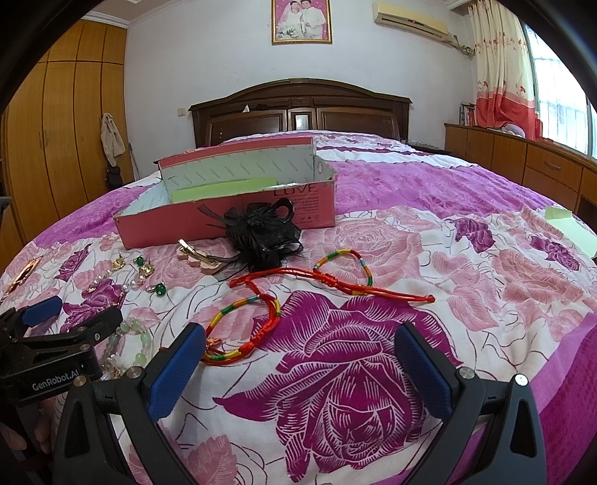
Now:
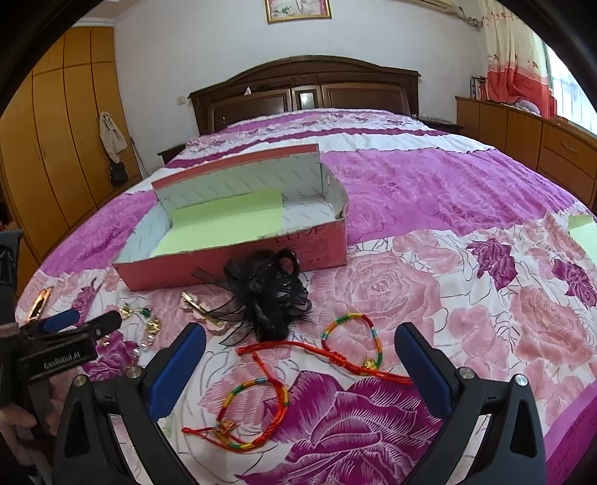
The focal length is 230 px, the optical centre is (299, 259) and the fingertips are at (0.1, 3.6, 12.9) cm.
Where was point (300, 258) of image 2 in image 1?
[294, 211]
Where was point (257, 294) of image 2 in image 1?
[255, 226]
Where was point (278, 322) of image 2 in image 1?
[272, 251]
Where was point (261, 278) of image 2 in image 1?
[259, 217]
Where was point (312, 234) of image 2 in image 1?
[305, 191]
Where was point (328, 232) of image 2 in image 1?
[320, 190]
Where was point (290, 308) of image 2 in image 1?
[283, 249]
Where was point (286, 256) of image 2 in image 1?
[283, 205]
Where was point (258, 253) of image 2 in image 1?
[257, 204]
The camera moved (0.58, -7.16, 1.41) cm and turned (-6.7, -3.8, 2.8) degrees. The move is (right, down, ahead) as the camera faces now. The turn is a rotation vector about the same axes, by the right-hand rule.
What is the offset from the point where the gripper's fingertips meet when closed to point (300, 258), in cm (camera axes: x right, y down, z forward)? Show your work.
Match in image 1: (294, 211)
Lens distortion: small
Corrected for the turn = (294, 211) rotated by (6.7, 3.8, -2.8) degrees = (306, 182)
Shift in y = 182 - 258 = -76 px
Pixels from centre = 182 - 259 = -77 px
Depth = (focal length * move down - pixels from centre * move ahead) / shift = (230 * (-7.16) - (-77) * 1.41) / (-76) = (-1646.8 - (-108.57)) / (-76) = -1538.23 / (-76) = 20.2 cm
Right of the camera = (x - centre x) * depth / focal length = (300 - 299) * 20.2 / 230 = 0.1 cm
Down from the camera = (y - centre y) * depth / focal length = (258 - 259) * 20.2 / 230 = -0.1 cm
From the fingertips = (right, down, depth) - fingertips = (0.1, -0.1, 20.2) - (0.1, 3.6, 12.9) = (0.0, -3.7, 7.3) cm
Between the fingers? no
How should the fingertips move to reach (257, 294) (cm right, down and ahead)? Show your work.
Match in image 1: (255, 226)
Lens distortion: small
Corrected for the turn = (255, 226) rotated by (6.7, 3.8, -2.8) degrees = (268, 200)
Shift in y = 200 - 294 = -94 px
Pixels from centre = 200 - 259 = -59 px
Depth = (focal length * move down - pixels from centre * move ahead) / shift = (230 * (-7.16) - (-59) * 1.41) / (-94) = (-1646.8 - (-83.19)) / (-94) = -1563.61 / (-94) = 16.6 cm
Right of the camera = (x - centre x) * depth / focal length = (257 - 299) * 16.6 / 230 = -3.0 cm
Down from the camera = (y - centre y) * depth / focal length = (294 - 259) * 16.6 / 230 = 2.5 cm
From the fingertips = (right, down, depth) - fingertips = (-3.0, 2.5, 16.6) - (0.1, 3.6, 12.9) = (-3.1, -1.1, 3.7) cm
Between the fingers? no
